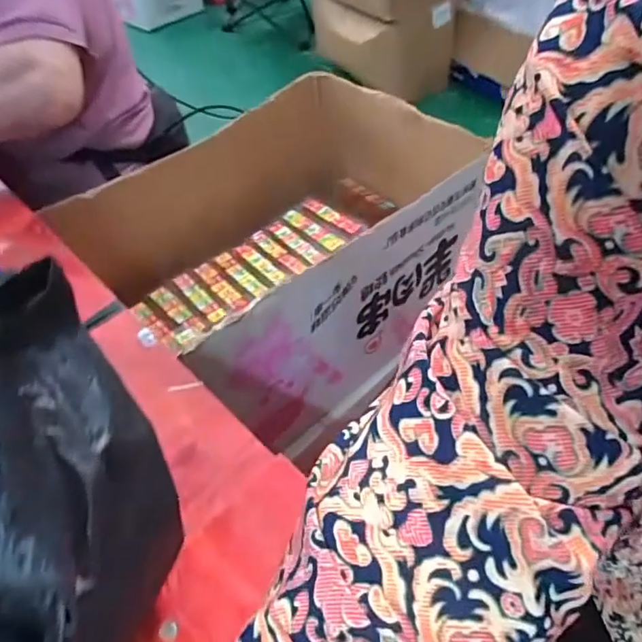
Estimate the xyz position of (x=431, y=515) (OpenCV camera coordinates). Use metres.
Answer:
(0.026, 0.046, 0.122)

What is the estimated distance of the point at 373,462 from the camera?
0.14m

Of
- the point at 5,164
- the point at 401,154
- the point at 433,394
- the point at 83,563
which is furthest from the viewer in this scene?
the point at 401,154

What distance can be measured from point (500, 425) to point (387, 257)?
549mm

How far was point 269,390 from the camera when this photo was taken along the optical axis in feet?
2.12

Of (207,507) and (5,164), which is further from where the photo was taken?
(5,164)

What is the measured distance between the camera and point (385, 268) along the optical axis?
26.37 inches

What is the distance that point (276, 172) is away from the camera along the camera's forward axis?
0.93 m

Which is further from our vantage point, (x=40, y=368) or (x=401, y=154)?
(x=401, y=154)

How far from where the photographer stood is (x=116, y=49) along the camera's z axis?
754mm

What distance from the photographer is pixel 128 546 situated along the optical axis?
0.752 feet

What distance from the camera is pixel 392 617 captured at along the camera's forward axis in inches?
4.72

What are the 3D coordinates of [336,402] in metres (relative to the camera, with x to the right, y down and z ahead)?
(0.025, 0.126, 0.788)

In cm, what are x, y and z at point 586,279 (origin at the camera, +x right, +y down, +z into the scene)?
(5.9, -0.9, 11.3)

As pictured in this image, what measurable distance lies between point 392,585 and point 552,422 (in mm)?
53

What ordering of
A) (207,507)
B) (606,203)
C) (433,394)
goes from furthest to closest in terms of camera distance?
(207,507), (433,394), (606,203)

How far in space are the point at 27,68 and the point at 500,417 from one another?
62.0cm

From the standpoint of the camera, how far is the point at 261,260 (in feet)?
2.79

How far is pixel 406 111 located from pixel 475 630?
82.0 cm

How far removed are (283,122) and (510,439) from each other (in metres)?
0.82

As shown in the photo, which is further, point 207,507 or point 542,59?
point 207,507

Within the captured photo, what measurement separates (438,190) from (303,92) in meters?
0.32

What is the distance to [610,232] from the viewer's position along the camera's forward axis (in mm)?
109
